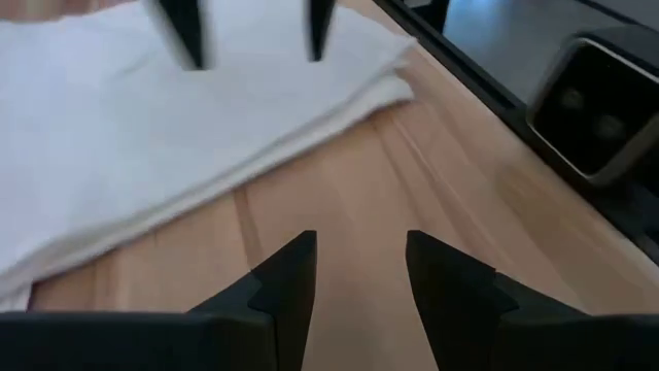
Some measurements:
- Cam view up-or-down from the gripper axis for the white napkin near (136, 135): Up.
- the white napkin range from camera: 18.1 cm.
- the white napkin lateral offset from jaws: 11.8 cm to the left.
